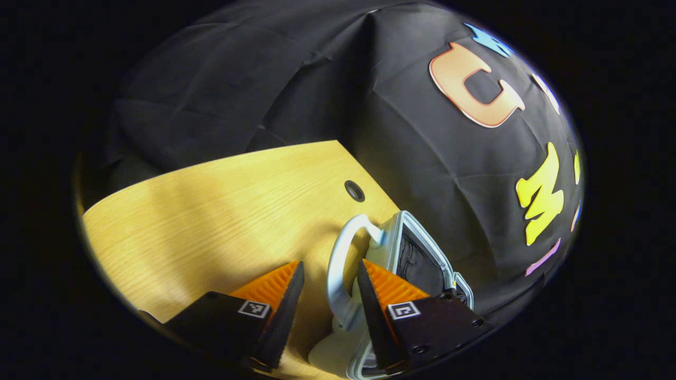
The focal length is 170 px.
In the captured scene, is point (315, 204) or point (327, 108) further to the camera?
point (327, 108)

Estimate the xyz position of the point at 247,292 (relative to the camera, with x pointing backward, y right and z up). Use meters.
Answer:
(-0.070, -0.052, -0.066)

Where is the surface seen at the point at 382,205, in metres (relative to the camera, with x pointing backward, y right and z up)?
(-0.362, 0.101, -0.034)

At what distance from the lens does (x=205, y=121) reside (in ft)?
1.031

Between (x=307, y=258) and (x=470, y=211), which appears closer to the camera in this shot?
(x=307, y=258)

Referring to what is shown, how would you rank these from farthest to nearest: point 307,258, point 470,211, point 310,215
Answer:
point 470,211 → point 310,215 → point 307,258

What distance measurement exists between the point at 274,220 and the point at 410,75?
458 mm

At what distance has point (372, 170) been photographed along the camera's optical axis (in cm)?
42.5

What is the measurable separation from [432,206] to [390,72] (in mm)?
415

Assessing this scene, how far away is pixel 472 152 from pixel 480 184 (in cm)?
9.8

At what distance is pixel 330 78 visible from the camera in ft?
1.153

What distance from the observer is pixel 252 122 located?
1.228ft

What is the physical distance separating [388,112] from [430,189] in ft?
0.787

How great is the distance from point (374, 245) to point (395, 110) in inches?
13.72

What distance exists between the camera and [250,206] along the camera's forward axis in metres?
0.142

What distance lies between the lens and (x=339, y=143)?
0.420 m

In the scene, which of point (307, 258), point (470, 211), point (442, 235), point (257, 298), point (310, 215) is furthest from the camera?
point (442, 235)

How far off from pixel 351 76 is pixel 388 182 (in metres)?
0.342

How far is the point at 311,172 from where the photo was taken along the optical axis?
24.8cm

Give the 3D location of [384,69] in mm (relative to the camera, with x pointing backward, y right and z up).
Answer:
(-304, 120, 351)

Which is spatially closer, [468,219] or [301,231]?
[301,231]

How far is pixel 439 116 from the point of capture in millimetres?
309

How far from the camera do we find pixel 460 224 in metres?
0.371
